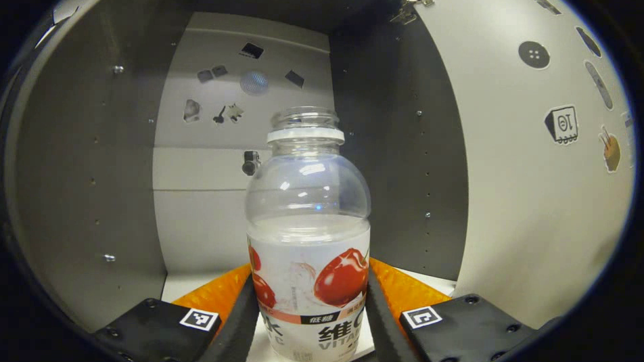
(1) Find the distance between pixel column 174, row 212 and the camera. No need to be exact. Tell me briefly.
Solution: From the lens, pixel column 174, row 212 is about 11 in away.
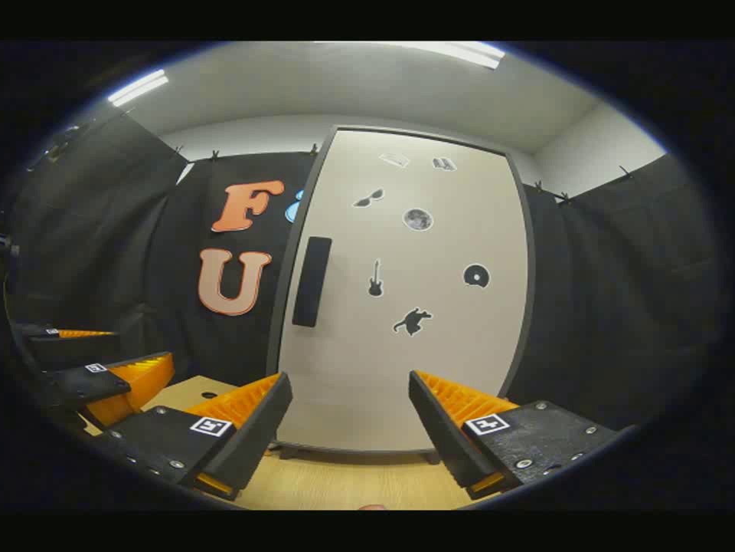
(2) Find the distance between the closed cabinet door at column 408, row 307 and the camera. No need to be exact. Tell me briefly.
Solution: From the lens, the closed cabinet door at column 408, row 307 is about 13 in away.
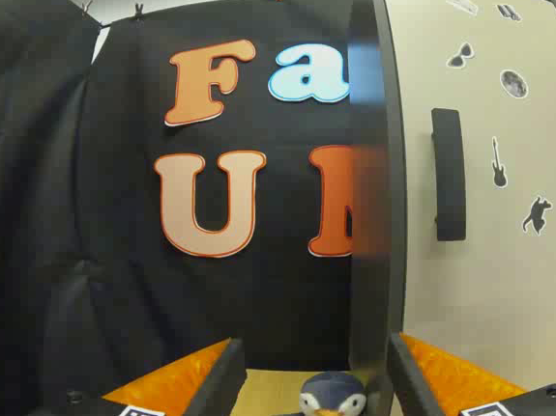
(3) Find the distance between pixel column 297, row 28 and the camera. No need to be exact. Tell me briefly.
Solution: From the lens, pixel column 297, row 28 is about 32 in away.
